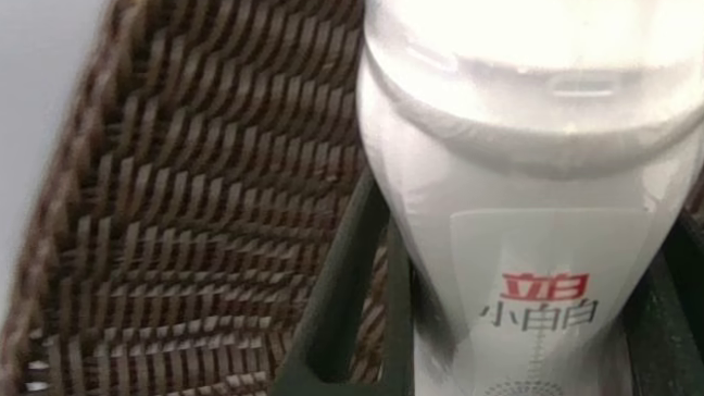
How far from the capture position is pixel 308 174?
253 millimetres

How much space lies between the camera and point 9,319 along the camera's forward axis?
22.6 cm

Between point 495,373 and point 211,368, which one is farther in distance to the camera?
point 211,368

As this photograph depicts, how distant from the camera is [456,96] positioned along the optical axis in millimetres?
97

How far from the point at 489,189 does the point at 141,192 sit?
145mm

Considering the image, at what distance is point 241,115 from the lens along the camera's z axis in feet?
0.75

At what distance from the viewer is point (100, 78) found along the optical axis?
0.20m

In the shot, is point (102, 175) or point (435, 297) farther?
point (102, 175)

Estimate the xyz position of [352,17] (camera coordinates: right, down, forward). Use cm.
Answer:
(0.1, -6.1, 24.0)

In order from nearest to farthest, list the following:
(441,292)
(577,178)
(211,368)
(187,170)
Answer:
(577,178) → (441,292) → (187,170) → (211,368)

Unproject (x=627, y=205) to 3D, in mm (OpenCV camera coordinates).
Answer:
(42, 1, 102)

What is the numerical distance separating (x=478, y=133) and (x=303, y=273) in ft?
0.60

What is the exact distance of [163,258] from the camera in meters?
0.23

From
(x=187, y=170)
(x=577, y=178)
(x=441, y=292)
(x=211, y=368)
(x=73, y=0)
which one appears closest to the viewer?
(x=577, y=178)

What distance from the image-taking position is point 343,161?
10.22 inches

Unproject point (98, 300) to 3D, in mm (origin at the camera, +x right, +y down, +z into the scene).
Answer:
(-77, 32, 230)

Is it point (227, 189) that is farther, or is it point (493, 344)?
point (227, 189)

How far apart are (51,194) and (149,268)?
1.47 inches

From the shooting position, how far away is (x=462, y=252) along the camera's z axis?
0.367ft

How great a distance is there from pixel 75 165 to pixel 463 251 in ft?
0.45

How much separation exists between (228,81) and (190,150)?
0.079 ft

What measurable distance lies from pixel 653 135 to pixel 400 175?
0.127 feet

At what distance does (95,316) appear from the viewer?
0.756ft
